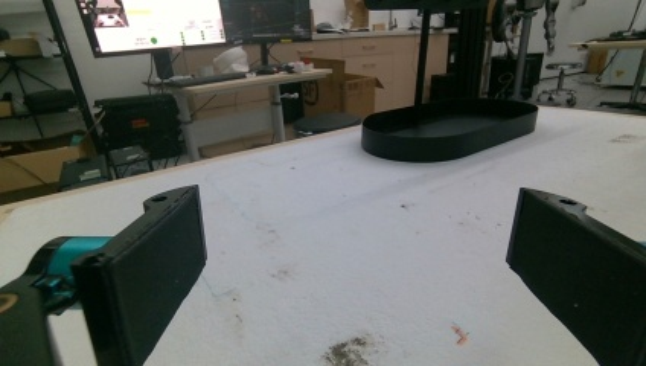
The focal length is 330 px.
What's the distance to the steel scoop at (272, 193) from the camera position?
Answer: I can't spot any steel scoop.
At which pixel can you see the tray, and how far away, in metres?
Answer: (427, 145), 0.39 m
